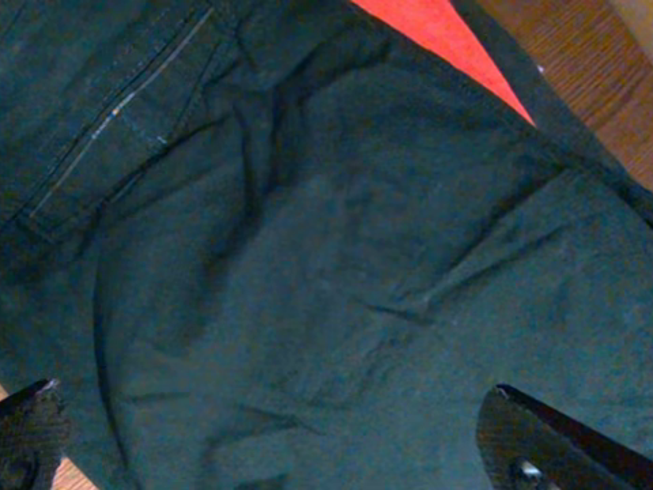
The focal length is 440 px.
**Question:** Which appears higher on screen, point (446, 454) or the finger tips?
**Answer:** The finger tips

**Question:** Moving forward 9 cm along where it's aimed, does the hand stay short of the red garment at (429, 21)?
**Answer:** Yes

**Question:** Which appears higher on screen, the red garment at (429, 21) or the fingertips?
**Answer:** The red garment at (429, 21)

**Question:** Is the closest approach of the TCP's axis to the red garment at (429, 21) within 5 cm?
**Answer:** No

